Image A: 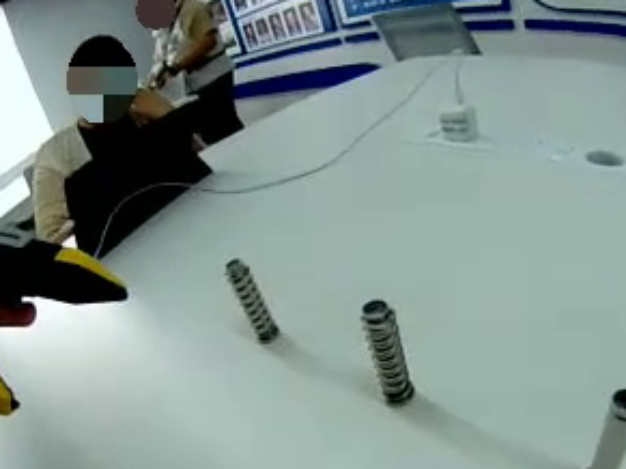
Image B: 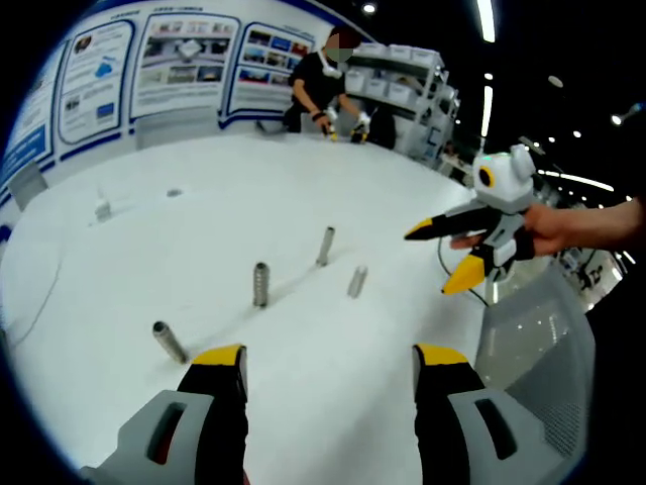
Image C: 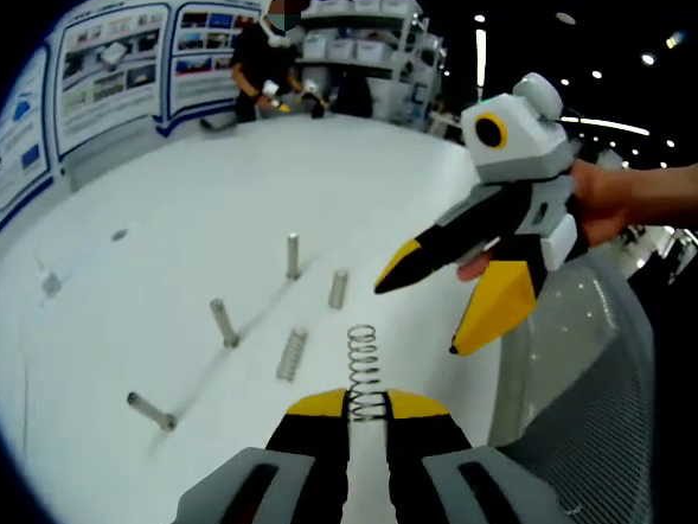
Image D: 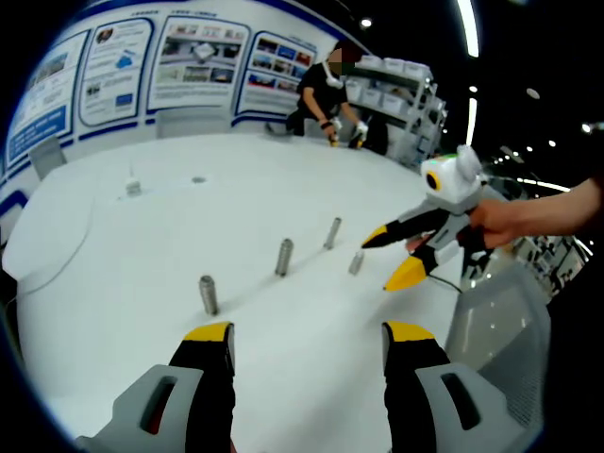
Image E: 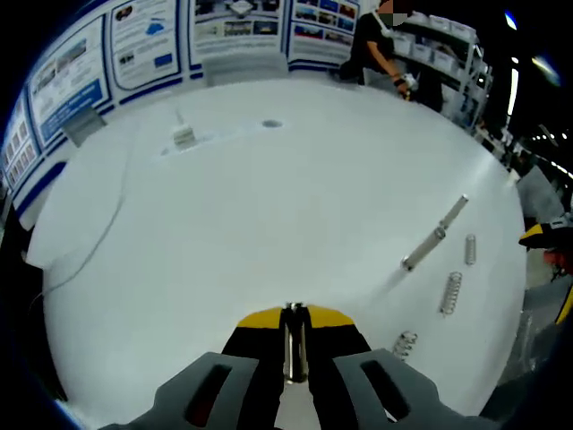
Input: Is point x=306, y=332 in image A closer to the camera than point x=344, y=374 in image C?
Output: no
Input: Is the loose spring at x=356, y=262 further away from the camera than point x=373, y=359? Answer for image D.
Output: yes
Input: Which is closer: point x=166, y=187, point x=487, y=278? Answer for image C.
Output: point x=487, y=278
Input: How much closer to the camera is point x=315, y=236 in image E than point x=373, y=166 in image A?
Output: 32 cm
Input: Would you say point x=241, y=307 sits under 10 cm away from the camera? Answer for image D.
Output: no
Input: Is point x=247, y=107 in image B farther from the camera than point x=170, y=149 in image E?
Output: yes
